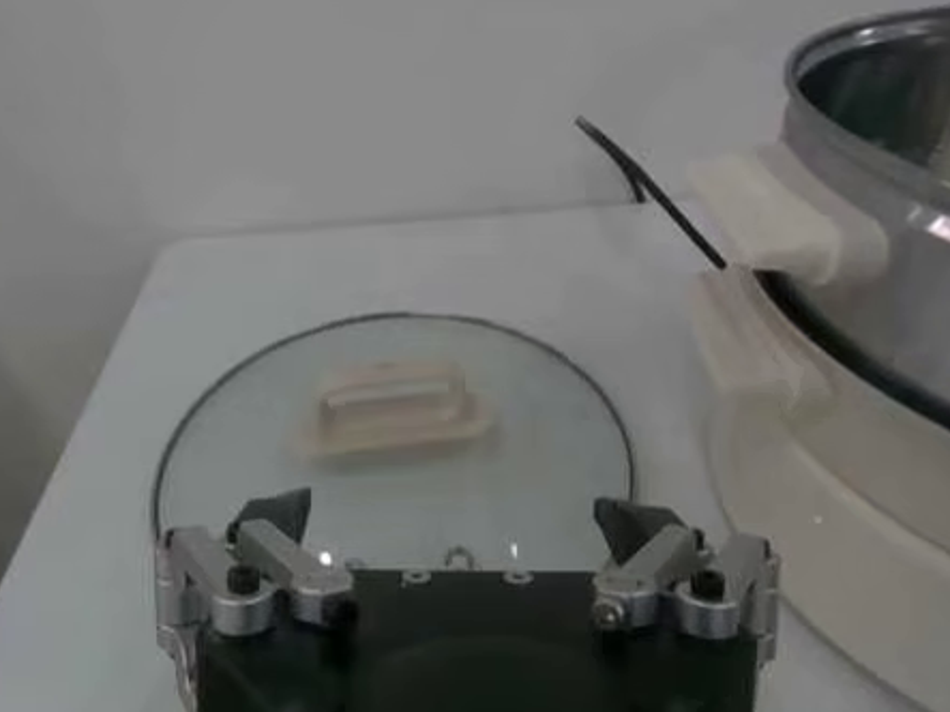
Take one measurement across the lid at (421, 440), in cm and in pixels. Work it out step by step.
Actual size ≈ 28.1 cm
Edges: (173, 436), (630, 445)
Apparent size = √((630 - 173)² + (445 - 436)²) = 457 px
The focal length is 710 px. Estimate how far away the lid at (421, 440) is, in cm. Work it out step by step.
Depth = focal length × actual size / apparent size = 710 × 28.1 / 457 = 43.7 cm
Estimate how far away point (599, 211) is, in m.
0.651
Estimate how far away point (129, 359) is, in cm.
51.4
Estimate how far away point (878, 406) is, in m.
0.249
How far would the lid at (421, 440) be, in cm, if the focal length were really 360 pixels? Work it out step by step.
Depth = focal length × actual size / apparent size = 360 × 28.1 / 457 = 22.1 cm
